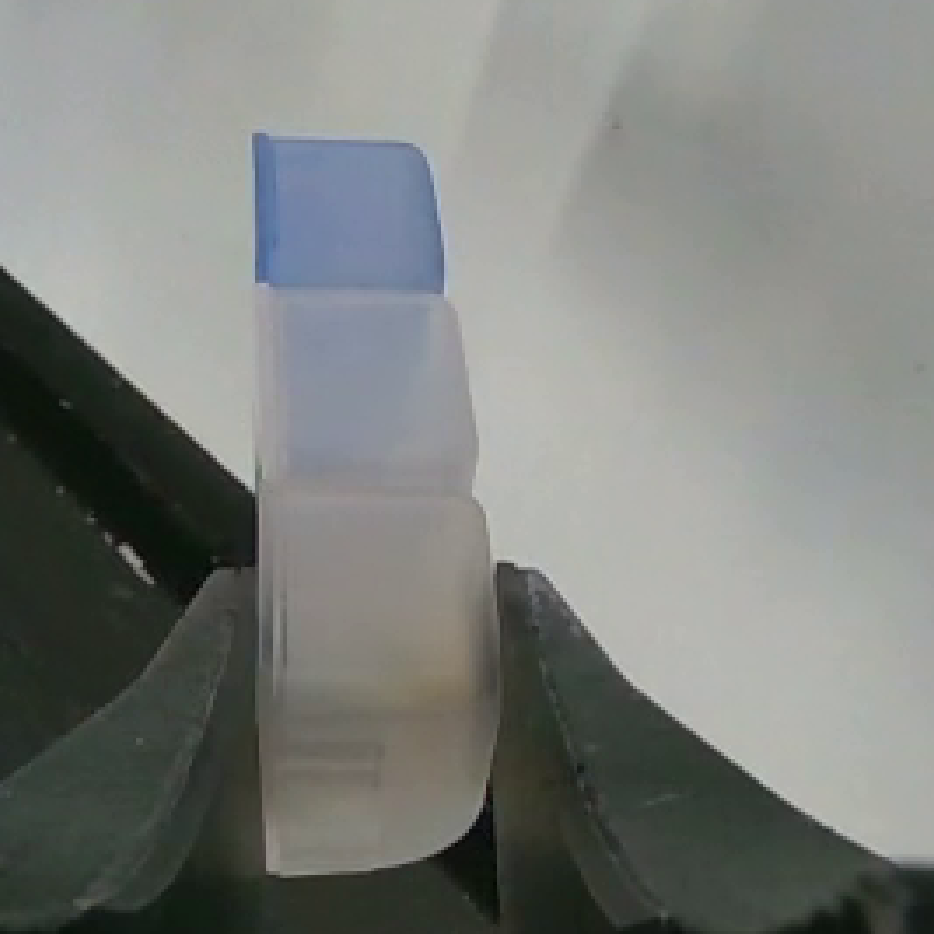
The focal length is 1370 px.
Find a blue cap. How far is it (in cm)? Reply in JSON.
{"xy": [341, 211], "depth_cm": 16.7}
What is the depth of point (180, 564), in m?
0.342
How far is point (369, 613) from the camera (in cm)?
13.0
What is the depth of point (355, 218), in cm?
16.7
